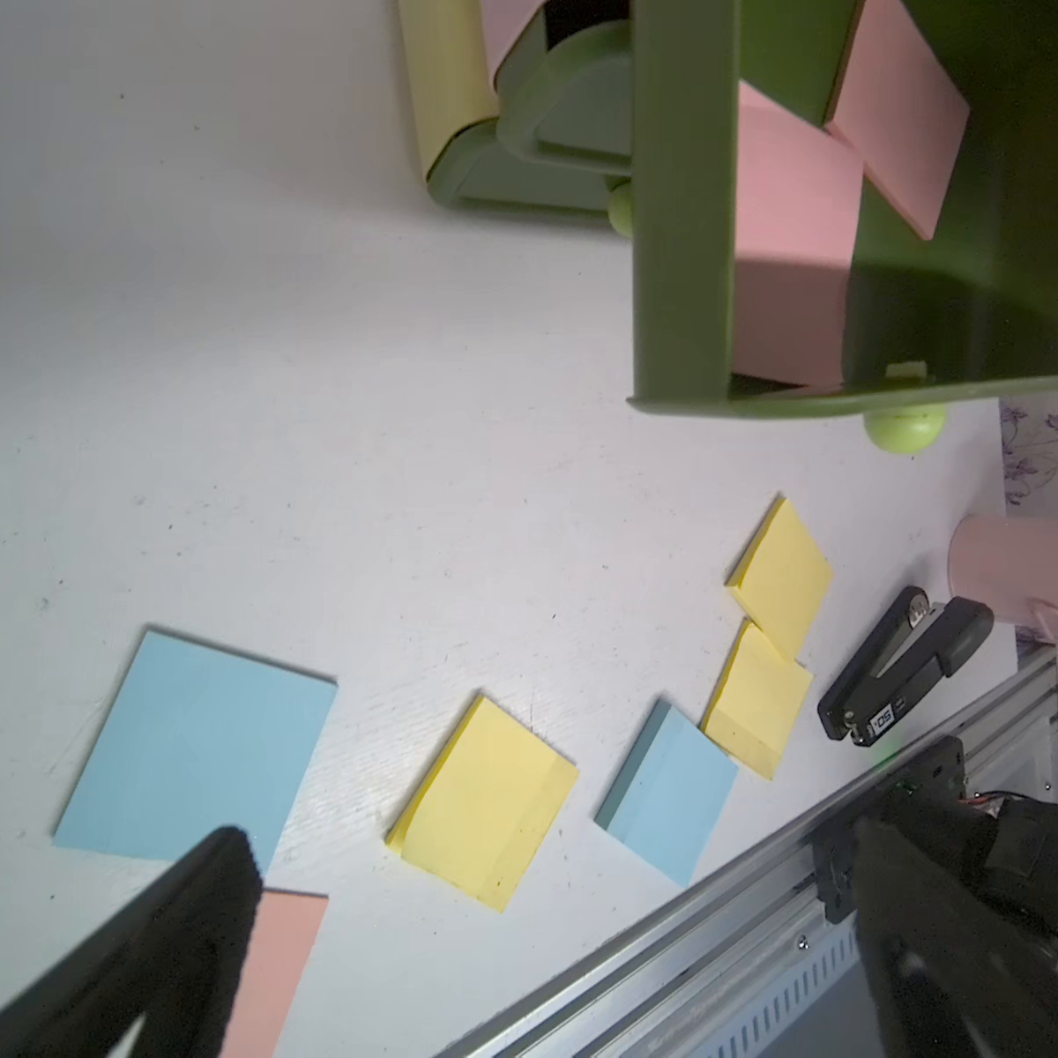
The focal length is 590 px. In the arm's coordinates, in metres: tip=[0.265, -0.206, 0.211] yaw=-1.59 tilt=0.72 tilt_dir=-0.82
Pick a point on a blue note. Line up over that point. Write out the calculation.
Blue note: at (210, 736)
Spot straight below the gripper: (332, 646)
Gap right in the picture ≈ -0.047 m
Gap up in the picture ≈ -0.029 m
Picture right, in the arm's axes = (cos(yaw), sin(yaw)) = (cos(-1.59), sin(-1.59)) = (-0.019, -1.000)
Picture up, in the arm's axes = (-sin(yaw), cos(yaw)) = (1.000, -0.019)
Move = gap right × picture right + gap up × picture up = -0.047 × (-0.019, -1.000) + (-0.029) × (1.000, -0.019) = (-0.028, 0.048) m
Target = tip + move = (0.265, -0.206) + (-0.028, 0.048) = (0.237, -0.158) m
Length of the move = √((-0.028)² + 0.048²) = 0.056 m
Lined up to begin with (within 0.02 m)? 0.056 ≥ 0.02, so no
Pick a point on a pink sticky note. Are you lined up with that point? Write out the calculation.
Pink sticky note: at (904, 112)
Spot straight below the gripper: (332, 646)
Gap right in the picture ≈ 0.165 m
Gap up in the picture ≈ 0.188 m
Picture right, in the arm's axes = (cos(yaw), sin(yaw)) = (cos(-1.59), sin(-1.59)) = (-0.019, -1.000)
Picture up, in the arm's axes = (-sin(yaw), cos(yaw)) = (1.000, -0.019)
Move = gap right × picture right + gap up × picture up = 0.165 × (-0.019, -1.000) + 0.188 × (1.000, -0.019) = (0.185, -0.169) m
Target = tip + move = (0.265, -0.206) + (0.185, -0.169) = (0.450, -0.375) m
Length of the move = √(0.185² + (-0.169)²) = 0.251 m
Lined up (within 0.02 m)? 0.251 ≥ 0.02, so no
